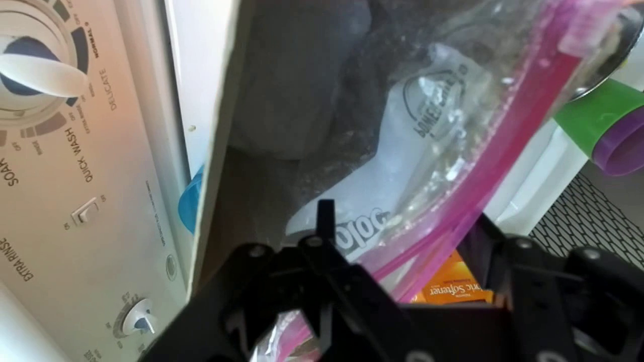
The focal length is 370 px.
Prompt: Could you check which is nearer to the camera, the spot at (135, 287) or the control panel seen at (50, 220)?
Response: The control panel seen at (50, 220) sits closer.

Prompt: Work out how far the control panel seen at (50, 220) is from the spot at (605, 108).
Response: The distance is about 47 cm.

Prompt: Would the spot at (145, 286) be more than 30 cm from the camera in this shot? Answer yes or no.
Response: Yes.

Prompt: I need to know: is the spot at (138, 21) over 42 cm from the camera? Answer yes or no.
Response: No.

Prompt: The spot at (234, 261) — depth?
Response: It's about 11 cm away.

